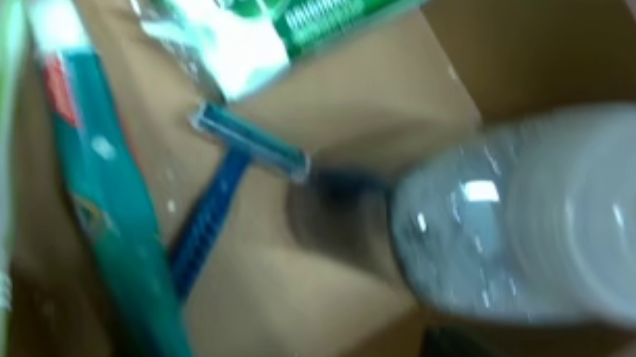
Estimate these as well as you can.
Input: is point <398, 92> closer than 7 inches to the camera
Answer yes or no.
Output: no
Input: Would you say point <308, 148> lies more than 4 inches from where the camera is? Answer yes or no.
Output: yes
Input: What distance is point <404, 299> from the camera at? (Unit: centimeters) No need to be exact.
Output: Roughly 27 centimeters.
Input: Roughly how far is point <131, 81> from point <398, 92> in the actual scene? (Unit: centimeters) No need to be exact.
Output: 10 centimeters
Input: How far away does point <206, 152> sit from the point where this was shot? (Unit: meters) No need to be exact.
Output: Somewhere near 0.25 meters.
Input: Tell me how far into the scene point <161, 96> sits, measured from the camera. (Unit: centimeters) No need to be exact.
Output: Approximately 24 centimeters.
